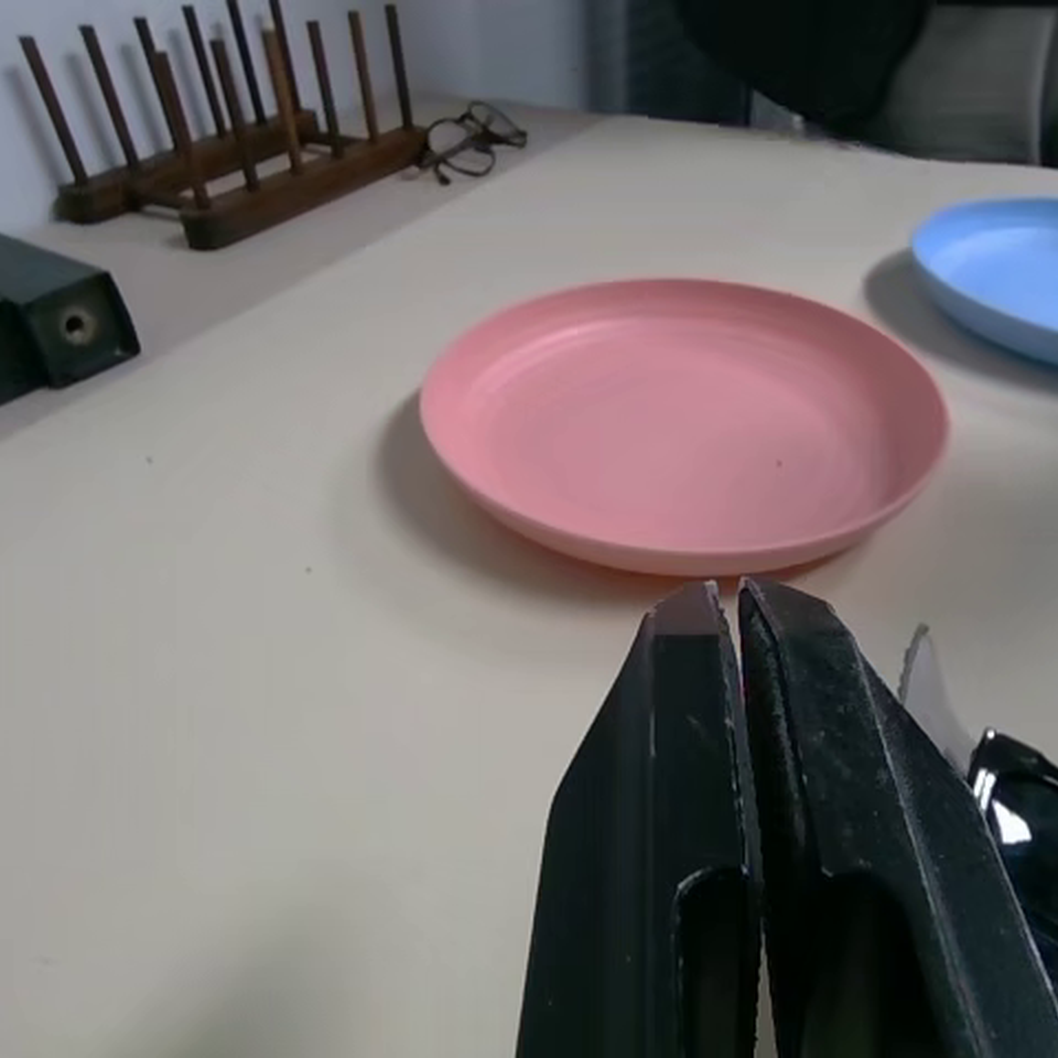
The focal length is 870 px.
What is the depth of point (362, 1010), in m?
0.169
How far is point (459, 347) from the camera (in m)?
0.338
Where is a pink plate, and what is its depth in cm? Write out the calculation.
Pixel: (688, 428)
Endpoints: (426, 428), (946, 428)
Size in pixels = 946 − 426 = 520 px
Real size ≈ 18.3 cm
Depth = focal length × real size ÷ size in pixels = 870 × 18.3 ÷ 520 = 30.6 cm
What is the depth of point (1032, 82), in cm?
66.0
